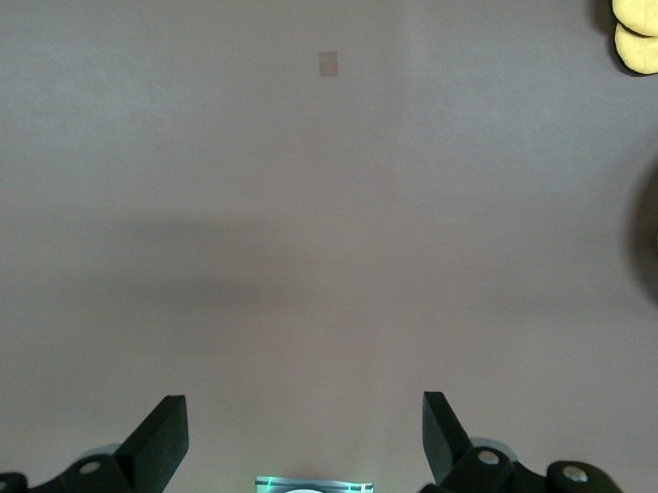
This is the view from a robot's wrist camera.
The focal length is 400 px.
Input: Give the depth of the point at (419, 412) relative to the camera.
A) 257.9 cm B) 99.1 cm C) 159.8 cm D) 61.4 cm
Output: D)
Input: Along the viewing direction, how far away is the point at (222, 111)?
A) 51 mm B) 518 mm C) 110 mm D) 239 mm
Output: B)
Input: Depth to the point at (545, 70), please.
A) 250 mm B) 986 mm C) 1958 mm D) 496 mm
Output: D)
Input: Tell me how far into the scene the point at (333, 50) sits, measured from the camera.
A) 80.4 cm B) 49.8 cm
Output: B)
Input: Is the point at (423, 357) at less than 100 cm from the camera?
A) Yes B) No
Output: A)
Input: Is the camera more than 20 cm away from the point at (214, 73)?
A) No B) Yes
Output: B)
